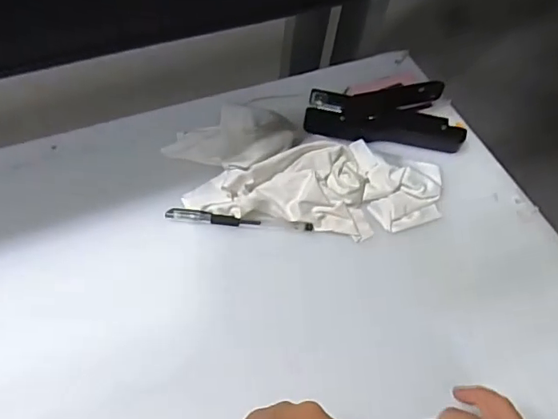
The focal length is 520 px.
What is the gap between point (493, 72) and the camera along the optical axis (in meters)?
2.166

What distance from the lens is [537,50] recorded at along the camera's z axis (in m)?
2.124

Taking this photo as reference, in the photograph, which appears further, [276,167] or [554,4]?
[554,4]

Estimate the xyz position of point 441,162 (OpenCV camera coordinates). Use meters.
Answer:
(0.177, -0.051, 0.592)

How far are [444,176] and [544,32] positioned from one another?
1844mm

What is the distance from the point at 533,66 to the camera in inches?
84.58

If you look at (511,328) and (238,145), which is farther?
(238,145)

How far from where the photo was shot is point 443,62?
2172mm

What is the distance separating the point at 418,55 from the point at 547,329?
184.9 centimetres

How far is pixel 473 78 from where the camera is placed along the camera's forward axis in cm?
218.5

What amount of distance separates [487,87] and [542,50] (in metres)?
0.221

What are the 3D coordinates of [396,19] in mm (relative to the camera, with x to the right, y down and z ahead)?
(457, -742, 2139)

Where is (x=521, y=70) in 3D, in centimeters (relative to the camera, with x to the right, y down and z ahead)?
(94.2, -53.7, 215.4)

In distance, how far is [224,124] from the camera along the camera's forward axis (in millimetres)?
568

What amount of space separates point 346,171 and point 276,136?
0.266 ft

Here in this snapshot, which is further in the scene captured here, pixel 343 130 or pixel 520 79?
pixel 520 79

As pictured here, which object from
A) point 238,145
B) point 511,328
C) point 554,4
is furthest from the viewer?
point 554,4

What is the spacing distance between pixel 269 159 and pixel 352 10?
88.5 centimetres

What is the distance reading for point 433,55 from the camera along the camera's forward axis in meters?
2.170

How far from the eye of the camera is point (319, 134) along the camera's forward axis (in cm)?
59.9

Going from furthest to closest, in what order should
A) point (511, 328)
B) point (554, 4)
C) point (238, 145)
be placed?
point (554, 4)
point (238, 145)
point (511, 328)

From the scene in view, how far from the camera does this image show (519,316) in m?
0.502

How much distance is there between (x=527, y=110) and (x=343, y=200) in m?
1.950
